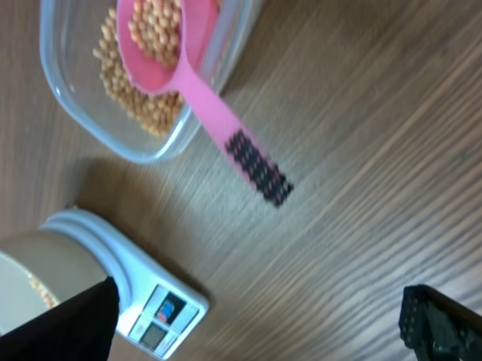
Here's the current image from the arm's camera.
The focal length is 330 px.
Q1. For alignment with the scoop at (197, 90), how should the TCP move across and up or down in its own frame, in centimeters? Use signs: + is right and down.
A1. -3.6, -4.3

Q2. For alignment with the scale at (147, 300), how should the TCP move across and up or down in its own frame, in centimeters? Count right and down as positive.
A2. -13.7, +21.1

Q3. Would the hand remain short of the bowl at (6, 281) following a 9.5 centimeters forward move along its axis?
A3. yes

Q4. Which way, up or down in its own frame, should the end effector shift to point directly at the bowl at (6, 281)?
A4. down

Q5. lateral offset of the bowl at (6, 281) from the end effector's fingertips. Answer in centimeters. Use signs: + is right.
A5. -30.3

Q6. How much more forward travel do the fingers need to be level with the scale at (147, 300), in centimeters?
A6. 21.0

